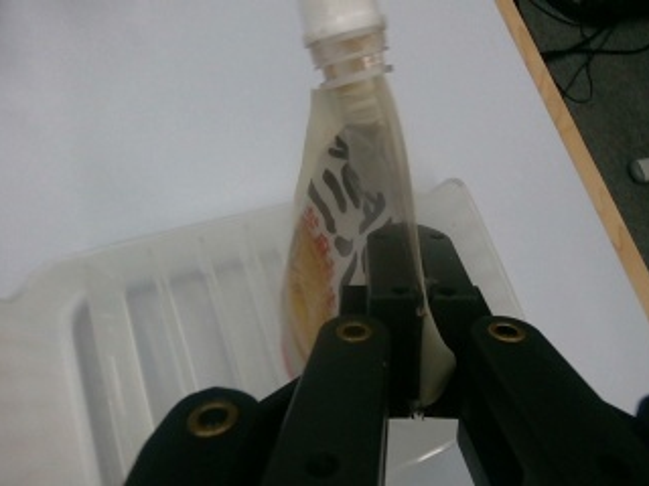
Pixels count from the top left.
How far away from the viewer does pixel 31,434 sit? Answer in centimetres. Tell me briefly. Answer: Along the camera's viewing axis, pixel 31,434 is 20.4 centimetres out.
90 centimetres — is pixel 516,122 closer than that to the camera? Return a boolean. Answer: True
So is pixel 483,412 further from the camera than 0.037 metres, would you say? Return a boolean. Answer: True
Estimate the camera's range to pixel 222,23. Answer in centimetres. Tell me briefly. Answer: The z-distance from the camera to pixel 222,23 is 35.6 centimetres.
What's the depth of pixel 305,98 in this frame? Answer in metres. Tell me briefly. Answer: Relative to the camera, pixel 305,98 sits at a depth of 0.347 metres.
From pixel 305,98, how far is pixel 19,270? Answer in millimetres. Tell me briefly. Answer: Straight-line distance, pixel 305,98 to pixel 19,270: 222 millimetres.
